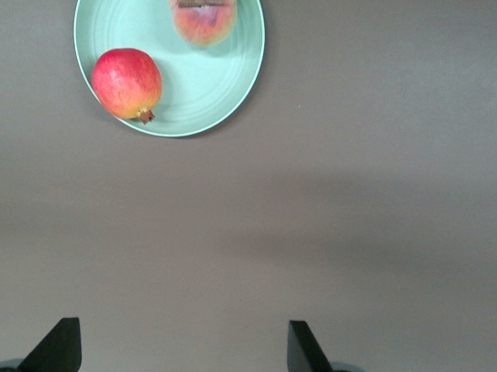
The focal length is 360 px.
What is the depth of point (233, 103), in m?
0.438
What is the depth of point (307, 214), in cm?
49.3
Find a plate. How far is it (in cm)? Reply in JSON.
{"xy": [121, 12], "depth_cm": 43.3}
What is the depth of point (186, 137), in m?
0.475
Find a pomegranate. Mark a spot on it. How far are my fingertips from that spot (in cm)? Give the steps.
Where the fingertips would meet: at (187, 328), depth ≈ 16.4 cm
Pomegranate: at (126, 73), depth ≈ 38.2 cm
Forward = object depth − fingertip depth = 38.2 − 16.4 = 21.8 cm
Right of the fingertips ≈ -8.0 cm
Down from the fingertips ≈ -19.6 cm
Total distance = √(forward² + right² + down²) = √(21.8² + (-8.0)² + (-19.6)²) = 30.4 cm
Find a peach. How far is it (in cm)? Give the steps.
Pixel: (203, 3)
Edges: (171, 12), (236, 12)
Apparent size = 236 − 171 = 65 px
Physical size ≈ 6.8 cm
Depth = focal length × physical size ÷ apparent size = 360 × 6.8 ÷ 65 = 37.7 cm
